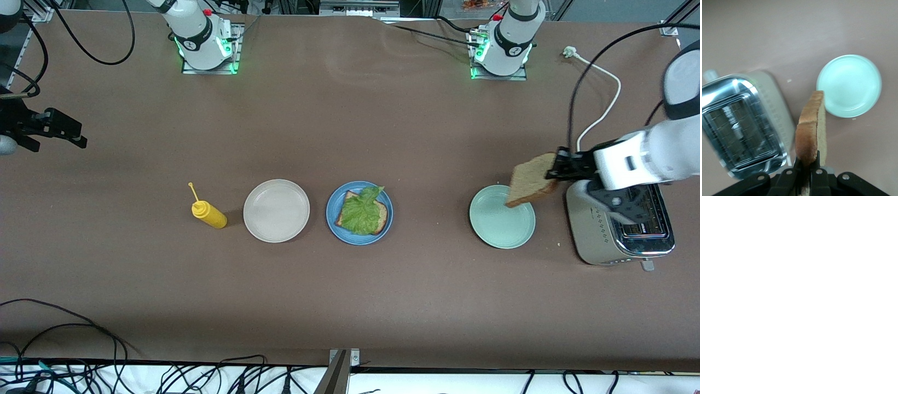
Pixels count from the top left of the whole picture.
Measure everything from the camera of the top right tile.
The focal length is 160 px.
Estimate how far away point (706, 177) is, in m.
0.587
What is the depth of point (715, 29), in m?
0.468
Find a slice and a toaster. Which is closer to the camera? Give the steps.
Slice: pixel (811, 126), depth ≈ 14.1 cm
Toaster: pixel (738, 122), depth ≈ 35.0 cm
Depths: 14.1 < 35.0
Closer: slice
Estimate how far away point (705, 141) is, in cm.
55.4
